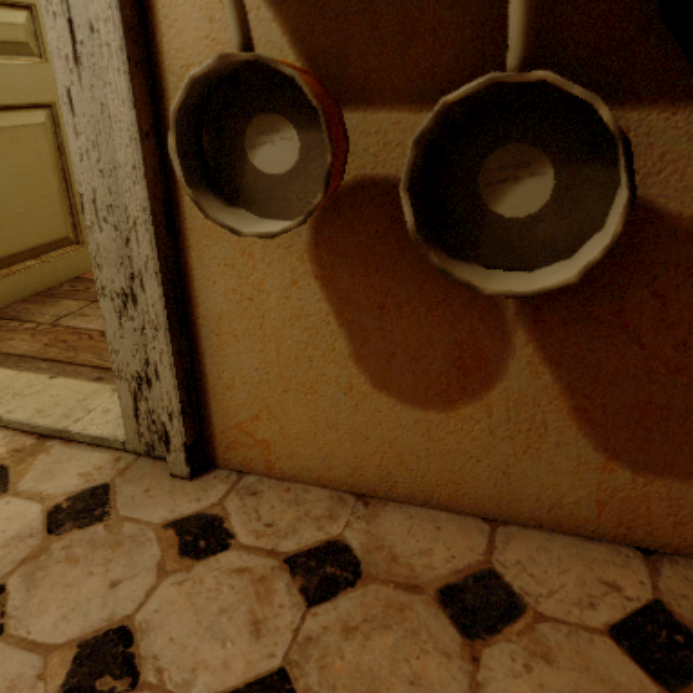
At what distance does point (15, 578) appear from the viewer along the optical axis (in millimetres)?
1107

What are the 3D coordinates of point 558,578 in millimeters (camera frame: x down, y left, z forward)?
(404, -376, 1052)

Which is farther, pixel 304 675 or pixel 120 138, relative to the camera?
pixel 120 138

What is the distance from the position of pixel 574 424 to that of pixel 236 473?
744 mm

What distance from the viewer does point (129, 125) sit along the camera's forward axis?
3.32ft

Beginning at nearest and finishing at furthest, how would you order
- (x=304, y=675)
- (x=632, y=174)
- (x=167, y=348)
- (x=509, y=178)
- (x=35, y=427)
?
(x=632, y=174) → (x=509, y=178) → (x=304, y=675) → (x=167, y=348) → (x=35, y=427)

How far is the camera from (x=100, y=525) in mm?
1220

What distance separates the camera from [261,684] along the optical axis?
2.97 ft

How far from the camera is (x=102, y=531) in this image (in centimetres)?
121

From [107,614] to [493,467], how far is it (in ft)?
2.38

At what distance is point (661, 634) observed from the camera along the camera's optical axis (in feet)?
3.10

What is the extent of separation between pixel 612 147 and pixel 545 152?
8 cm

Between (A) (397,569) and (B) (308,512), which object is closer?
(A) (397,569)

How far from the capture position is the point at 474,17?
817 millimetres

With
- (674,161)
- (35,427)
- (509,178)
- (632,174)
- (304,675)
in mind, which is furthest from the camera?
(35,427)

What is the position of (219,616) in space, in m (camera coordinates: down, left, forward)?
(0.44, 0.21, 1.01)

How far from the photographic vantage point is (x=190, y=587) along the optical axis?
1.07m

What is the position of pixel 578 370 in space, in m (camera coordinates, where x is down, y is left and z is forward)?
(0.04, -0.40, 1.00)

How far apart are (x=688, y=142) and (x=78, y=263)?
8.17 ft

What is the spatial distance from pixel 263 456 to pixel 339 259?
0.51 metres

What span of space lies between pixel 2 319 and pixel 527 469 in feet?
6.71

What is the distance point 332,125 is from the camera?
750mm
